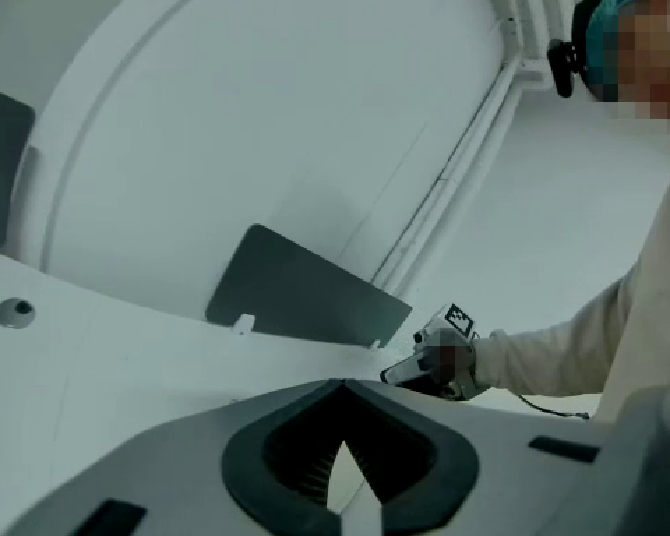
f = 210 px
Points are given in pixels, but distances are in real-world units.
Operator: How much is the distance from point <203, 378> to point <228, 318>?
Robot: About 16.3 centimeters.
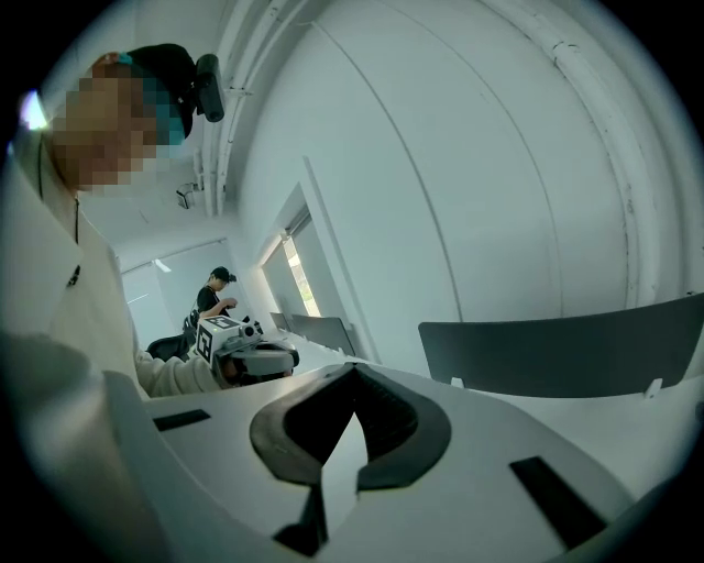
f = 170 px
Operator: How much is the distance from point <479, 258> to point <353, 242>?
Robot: About 48.9 centimeters.
